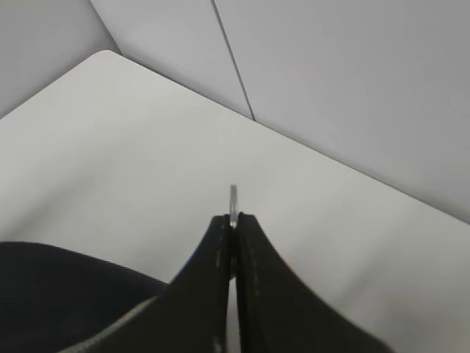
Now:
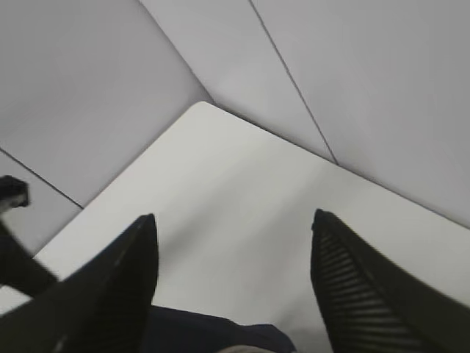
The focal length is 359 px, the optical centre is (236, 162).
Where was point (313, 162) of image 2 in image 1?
[229, 119]
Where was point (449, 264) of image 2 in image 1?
[365, 220]
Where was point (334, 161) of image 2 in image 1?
[251, 117]
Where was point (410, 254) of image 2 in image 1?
[327, 210]
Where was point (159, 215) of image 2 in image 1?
[41, 173]
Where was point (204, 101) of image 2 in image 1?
[109, 49]
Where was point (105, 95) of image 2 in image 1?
out of view
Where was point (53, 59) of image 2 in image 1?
out of view
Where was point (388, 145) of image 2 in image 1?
[314, 90]
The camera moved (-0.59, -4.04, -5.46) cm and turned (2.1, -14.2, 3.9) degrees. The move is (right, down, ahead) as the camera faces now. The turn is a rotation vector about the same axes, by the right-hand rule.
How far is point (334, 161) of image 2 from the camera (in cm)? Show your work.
Match in image 1: (251, 117)
Lens distortion: small
With the camera's turn undone = (251, 117) rotated by (-2.1, 14.2, -3.9) degrees = (340, 125)
Parallax in y = 125 - 161 = -36 px
Pixels from centre = 125 - 162 = -37 px
Depth = (focal length * move down - pixels from centre * move ahead) / parallax = (359 * (-4.04) - (-37) * (-5.46)) / (-36) = (-1450.36 - 202.02) / (-36) = -1652.38 / (-36) = 45.9 cm
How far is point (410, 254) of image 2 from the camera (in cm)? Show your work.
Match in image 1: (327, 210)
Lens distortion: small
With the camera's turn undone = (327, 210) rotated by (-2.1, 14.2, -3.9) degrees = (435, 219)
Parallax in y = 219 - 254 = -35 px
Pixels from centre = 219 - 162 = 57 px
Depth = (focal length * move down - pixels from centre * move ahead) / parallax = (359 * (-4.04) - 57 * (-5.46)) / (-35) = (-1450.36 - (-311.22)) / (-35) = -1139.14 / (-35) = 32.5 cm
